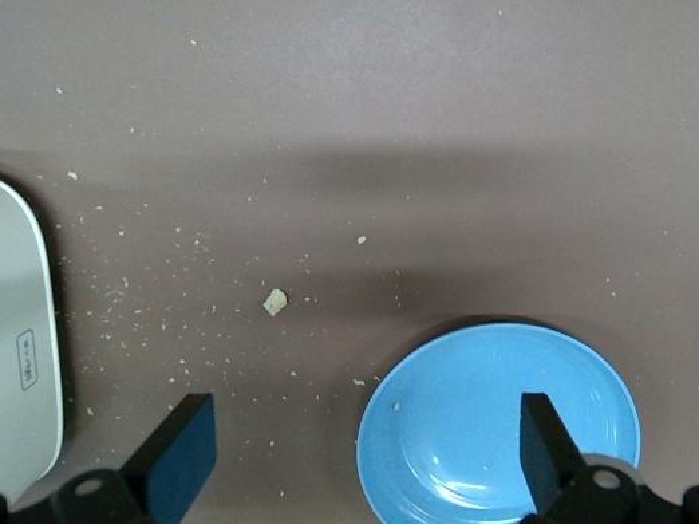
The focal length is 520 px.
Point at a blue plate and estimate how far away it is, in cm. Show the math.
Pixel: (438, 453)
Opposite edges: (362, 485), (609, 366)
Apparent span = √((609 − 362)² + (485 − 366)²) = 274 px
Actual span ≈ 19.1 cm
Distance = focal length × actual span ÷ apparent span = 520 × 19.1 ÷ 274 = 36.2 cm
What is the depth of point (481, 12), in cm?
32.1
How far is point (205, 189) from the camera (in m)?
0.343
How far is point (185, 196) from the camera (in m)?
0.344
